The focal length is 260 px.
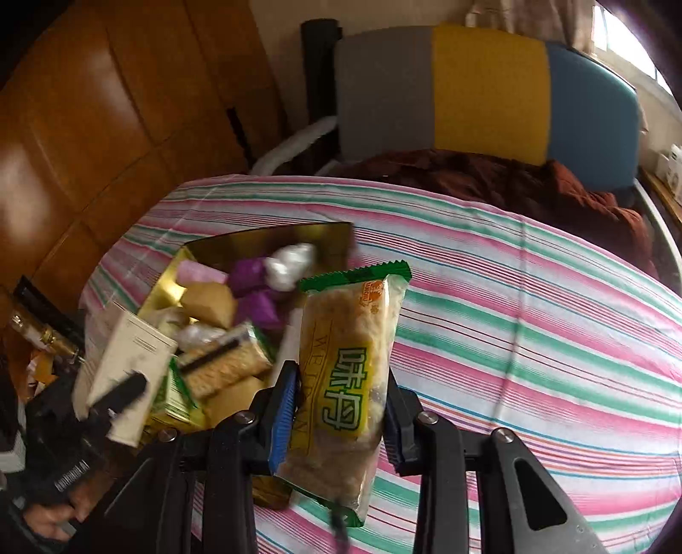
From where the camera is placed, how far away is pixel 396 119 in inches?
28.58

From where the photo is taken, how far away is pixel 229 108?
2.912 ft

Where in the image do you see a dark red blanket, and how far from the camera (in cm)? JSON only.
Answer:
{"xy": [512, 178], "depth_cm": 52.0}

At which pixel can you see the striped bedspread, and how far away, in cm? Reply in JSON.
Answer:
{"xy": [533, 320], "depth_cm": 21.8}

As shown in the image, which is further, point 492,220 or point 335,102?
point 335,102

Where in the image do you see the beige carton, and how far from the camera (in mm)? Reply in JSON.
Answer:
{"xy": [123, 362], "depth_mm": 134}

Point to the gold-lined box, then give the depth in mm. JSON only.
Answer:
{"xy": [171, 277], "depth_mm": 335}

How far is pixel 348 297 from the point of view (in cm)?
11.1

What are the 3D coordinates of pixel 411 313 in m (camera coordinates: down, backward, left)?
(0.016, -0.257, -0.077)

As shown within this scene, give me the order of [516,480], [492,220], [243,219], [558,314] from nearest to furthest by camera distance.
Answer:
1. [516,480]
2. [558,314]
3. [492,220]
4. [243,219]

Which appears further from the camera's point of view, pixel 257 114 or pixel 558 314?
pixel 257 114

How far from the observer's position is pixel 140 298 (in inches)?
15.23

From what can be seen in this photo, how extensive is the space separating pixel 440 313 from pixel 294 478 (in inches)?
8.15

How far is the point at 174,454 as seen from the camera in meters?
0.056

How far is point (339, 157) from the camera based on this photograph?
95.4cm

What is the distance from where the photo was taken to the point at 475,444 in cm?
6.7

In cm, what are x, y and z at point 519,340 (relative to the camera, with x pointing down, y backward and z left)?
(4.2, -21.0, -18.2)

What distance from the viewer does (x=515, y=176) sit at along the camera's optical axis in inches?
20.37

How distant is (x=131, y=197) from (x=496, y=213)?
1.073 metres

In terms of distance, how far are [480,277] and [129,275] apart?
25.62 inches

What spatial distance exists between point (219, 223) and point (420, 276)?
38.9 cm
